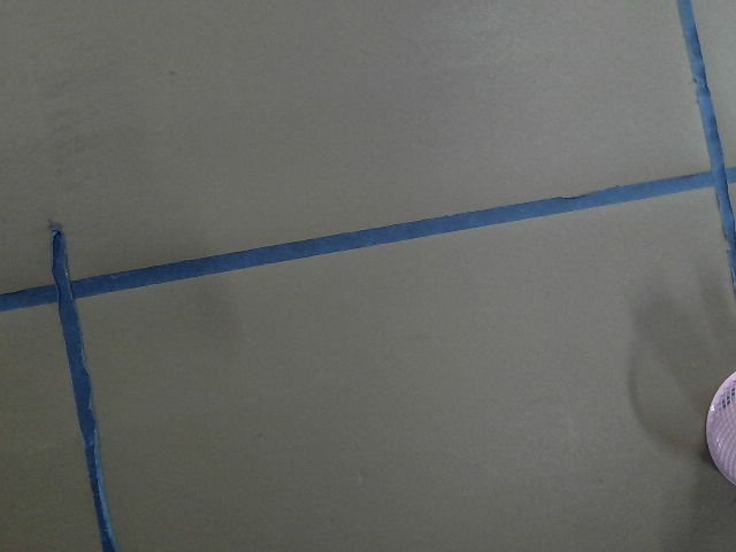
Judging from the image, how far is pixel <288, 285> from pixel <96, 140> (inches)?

roughly 5.3 inches

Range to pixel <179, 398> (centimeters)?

30.1 centimeters.

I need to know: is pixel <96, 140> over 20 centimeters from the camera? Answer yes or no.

Yes

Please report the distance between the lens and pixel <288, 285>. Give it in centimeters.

Close to 30.9 centimeters.

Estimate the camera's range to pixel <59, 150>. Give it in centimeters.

Roughly 29.6 centimeters from the viewpoint.

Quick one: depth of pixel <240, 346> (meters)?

Pixel <240, 346> sits about 0.305 meters away.

